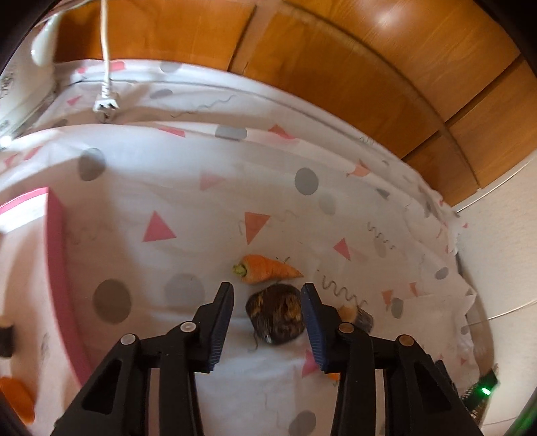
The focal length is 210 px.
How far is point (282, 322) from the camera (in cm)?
12.9
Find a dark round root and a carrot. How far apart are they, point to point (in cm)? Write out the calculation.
Dark round root: at (274, 314), depth ≈ 12.9 cm
Carrot: at (267, 268), depth ≈ 14.8 cm
Gap across the image ≈ 2.8 cm
Depth gap = 14.8 − 12.9 = 1.9 cm
Total distance = √(gap across the image² + depth gap²) = √(2.8² + 1.9²) = 3.4 cm
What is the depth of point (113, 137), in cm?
12.2
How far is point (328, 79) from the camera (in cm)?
22.1
